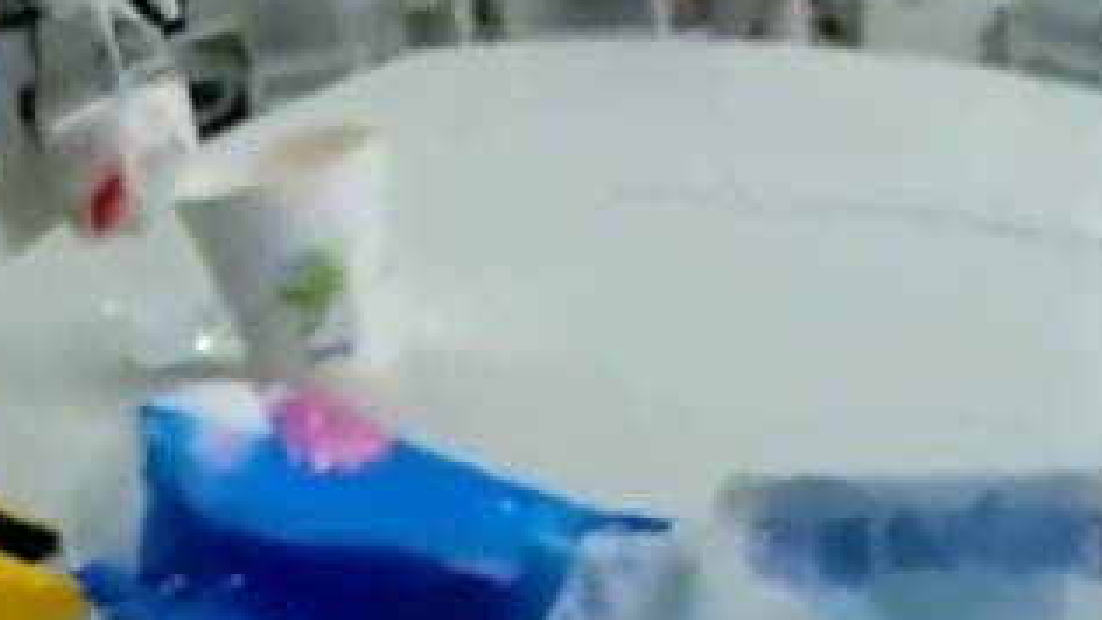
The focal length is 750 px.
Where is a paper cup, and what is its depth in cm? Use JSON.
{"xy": [288, 215], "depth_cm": 21.3}
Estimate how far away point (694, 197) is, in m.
0.370
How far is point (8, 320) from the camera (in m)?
0.380
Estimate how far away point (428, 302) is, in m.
0.305
